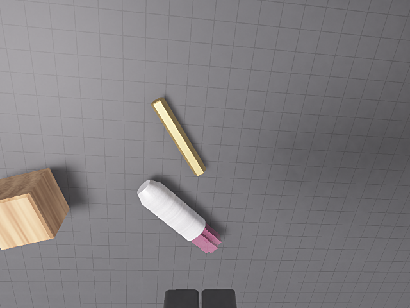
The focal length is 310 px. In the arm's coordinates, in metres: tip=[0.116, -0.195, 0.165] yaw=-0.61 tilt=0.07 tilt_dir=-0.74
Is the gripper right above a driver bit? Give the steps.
Driver bit: at (178, 135)
Where the gripper would land: (189, 174)
Offset right in the image ~ -0.005 m
Offset up in the image ~ 0.026 m
Image right, in the arm's axes = (cos(yaw), sin(yaw)) = (cos(-0.61), sin(-0.61)) = (0.820, -0.573)
Image up, in the arm's axes = (-sin(yaw), cos(yaw)) = (0.573, 0.820)
Move = offset right * image right + offset up * image up = -0.005 * (0.820, -0.573) + 0.026 * (0.573, 0.820) = (0.011, 0.024) m
Goal = tip + move = (0.116, -0.195) + (0.011, 0.024) = (0.127, -0.171) m
Distance to move = sqrt(0.011**2 + 0.024**2) = 0.026 m
Lined up (within 0.02 m)? 0.026 >= 0.02, so no
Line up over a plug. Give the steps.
Plug: at (178, 215)
Where the gripper would land: (189, 174)
Offset right in the image ~ -0.006 m
Offset up in the image ~ -0.018 m
Image right, in the arm's axes = (cos(yaw), sin(yaw)) = (cos(-0.61), sin(-0.61)) = (0.820, -0.573)
Image up, in the arm's axes = (-sin(yaw), cos(yaw)) = (0.573, 0.820)
Move = offset right * image right + offset up * image up = -0.006 * (0.820, -0.573) + (-0.018) * (0.573, 0.820) = (-0.015, -0.011) m
Goal = tip + move = (0.116, -0.195) + (-0.015, -0.011) = (0.101, -0.206) m
Distance to move = sqrt((-0.015)**2 + (-0.011)**2) = 0.019 m
Lined up already (within 0.02 m)? 0.019 < 0.02, so yes
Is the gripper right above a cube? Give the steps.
Cube: at (30, 208)
Where the gripper would land: (189, 174)
Offset right in the image ~ -0.072 m
Offset up in the image ~ 0.000 m
Image right, in the arm's axes = (cos(yaw), sin(yaw)) = (cos(-0.61), sin(-0.61)) = (0.820, -0.573)
Image up, in the arm's axes = (-sin(yaw), cos(yaw)) = (0.573, 0.820)
Move = offset right * image right + offset up * image up = -0.072 * (0.820, -0.573) + 0.000 * (0.573, 0.820) = (-0.059, 0.041) m
Goal = tip + move = (0.116, -0.195) + (-0.059, 0.041) = (0.057, -0.154) m
Distance to move = sqrt((-0.059)**2 + 0.041**2) = 0.072 m
Lined up (within 0.02 m)? 0.072 >= 0.02, so no
